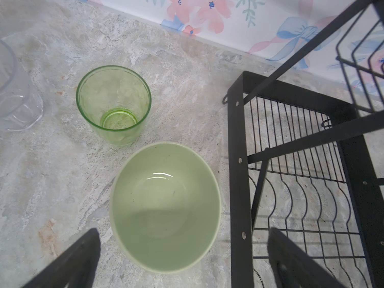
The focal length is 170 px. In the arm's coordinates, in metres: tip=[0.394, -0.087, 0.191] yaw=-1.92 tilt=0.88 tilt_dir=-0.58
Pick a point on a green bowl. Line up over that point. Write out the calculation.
Green bowl: at (166, 206)
Where the gripper would land: (150, 222)
Gap right in the image ~ 0.018 m
Gap up in the image ~ 0.018 m
Image right, in the arm's axes = (cos(yaw), sin(yaw)) = (cos(-1.92), sin(-1.92)) = (-0.342, -0.940)
Image up, in the arm's axes = (-sin(yaw), cos(yaw)) = (0.940, -0.342)
Move = gap right * image right + gap up * image up = 0.018 * (-0.342, -0.940) + 0.018 * (0.940, -0.342) = (0.011, -0.023) m
Target = tip + move = (0.394, -0.087) + (0.011, -0.023) = (0.405, -0.110) m
Length of the move = sqrt(0.011**2 + (-0.023)**2) = 0.025 m
Already lined up (within 0.02 m)? 0.025 >= 0.02, so no
